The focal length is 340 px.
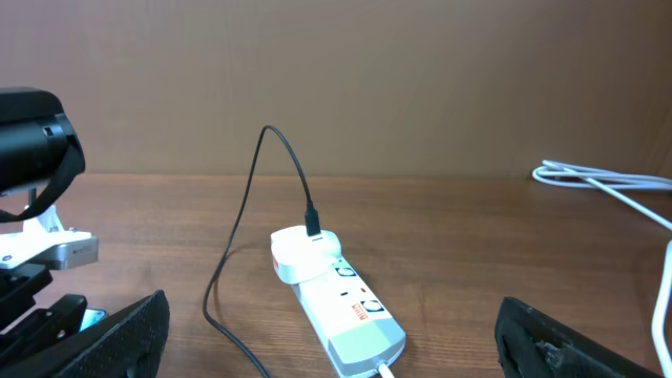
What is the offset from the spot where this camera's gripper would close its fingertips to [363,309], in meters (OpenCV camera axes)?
(0.029, 0.076, 0.215)

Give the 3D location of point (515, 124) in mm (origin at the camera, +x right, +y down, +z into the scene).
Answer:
(315, -110, 586)

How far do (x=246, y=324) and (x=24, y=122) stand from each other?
238 mm

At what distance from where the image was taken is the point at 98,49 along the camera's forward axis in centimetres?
58.3

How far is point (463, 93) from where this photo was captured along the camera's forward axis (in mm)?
569

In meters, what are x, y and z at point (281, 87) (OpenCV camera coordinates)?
(-0.088, -0.173, 0.588)

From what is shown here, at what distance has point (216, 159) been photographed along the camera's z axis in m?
0.660

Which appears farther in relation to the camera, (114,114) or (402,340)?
(114,114)

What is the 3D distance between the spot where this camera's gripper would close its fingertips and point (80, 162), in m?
0.250

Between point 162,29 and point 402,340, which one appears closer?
point 402,340

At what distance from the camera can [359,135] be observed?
2.025ft

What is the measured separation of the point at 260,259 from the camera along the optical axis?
42.1 centimetres

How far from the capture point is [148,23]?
55.7 centimetres

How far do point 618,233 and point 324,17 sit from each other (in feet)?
1.716

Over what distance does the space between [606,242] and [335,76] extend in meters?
0.456

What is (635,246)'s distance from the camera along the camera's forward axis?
0.428 m

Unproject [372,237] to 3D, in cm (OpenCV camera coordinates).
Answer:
(5.3, 6.7, 45.9)

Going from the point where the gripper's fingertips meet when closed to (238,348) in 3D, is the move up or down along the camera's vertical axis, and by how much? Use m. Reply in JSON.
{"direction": "down", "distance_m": 0.109}

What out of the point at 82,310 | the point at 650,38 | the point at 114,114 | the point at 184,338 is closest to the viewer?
the point at 82,310

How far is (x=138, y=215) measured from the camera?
52.8cm

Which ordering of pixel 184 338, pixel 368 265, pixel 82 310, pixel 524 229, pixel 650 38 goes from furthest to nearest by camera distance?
1. pixel 650 38
2. pixel 524 229
3. pixel 368 265
4. pixel 184 338
5. pixel 82 310

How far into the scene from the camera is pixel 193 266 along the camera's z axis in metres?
0.411

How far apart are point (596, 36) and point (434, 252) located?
426 mm

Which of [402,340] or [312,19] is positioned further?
[312,19]

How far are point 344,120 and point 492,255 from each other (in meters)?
0.328

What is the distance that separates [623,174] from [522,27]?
30.6cm

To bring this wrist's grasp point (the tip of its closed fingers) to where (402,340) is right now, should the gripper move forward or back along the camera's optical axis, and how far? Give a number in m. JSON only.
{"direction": "forward", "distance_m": 0.192}
